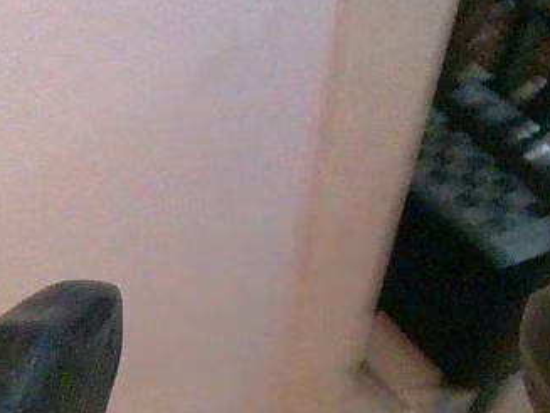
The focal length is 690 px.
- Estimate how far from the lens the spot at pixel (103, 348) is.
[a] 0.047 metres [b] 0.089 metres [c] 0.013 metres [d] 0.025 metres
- b
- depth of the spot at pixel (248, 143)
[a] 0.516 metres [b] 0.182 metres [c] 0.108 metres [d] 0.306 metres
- a
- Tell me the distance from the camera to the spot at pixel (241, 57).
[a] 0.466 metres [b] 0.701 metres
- a
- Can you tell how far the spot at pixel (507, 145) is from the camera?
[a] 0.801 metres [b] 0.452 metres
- a
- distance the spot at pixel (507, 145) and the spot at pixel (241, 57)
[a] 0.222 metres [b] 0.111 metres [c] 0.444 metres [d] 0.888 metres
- c
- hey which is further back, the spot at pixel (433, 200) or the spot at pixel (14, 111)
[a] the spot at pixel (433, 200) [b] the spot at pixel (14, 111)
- a
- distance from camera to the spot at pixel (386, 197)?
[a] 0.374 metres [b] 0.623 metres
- b
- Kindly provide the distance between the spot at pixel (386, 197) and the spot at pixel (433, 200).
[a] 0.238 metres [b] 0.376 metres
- b
